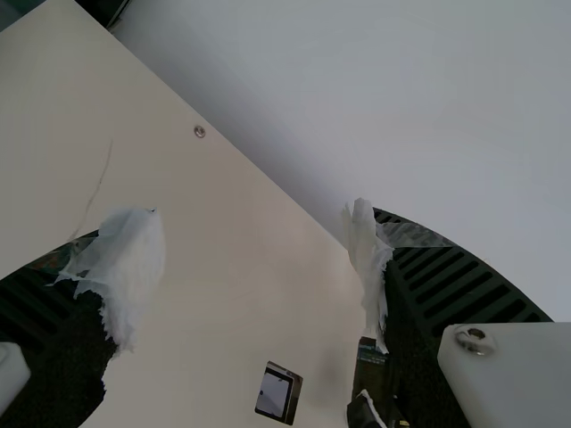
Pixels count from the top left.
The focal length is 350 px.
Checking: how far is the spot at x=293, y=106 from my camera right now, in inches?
16.1 inches.

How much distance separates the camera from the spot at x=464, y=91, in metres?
0.341 metres.

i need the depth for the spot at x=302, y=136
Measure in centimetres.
44.1 centimetres.

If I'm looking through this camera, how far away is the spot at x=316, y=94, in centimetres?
38.8 centimetres.

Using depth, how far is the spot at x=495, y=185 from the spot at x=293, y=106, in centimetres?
26.2 centimetres.

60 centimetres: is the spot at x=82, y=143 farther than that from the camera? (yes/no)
No.

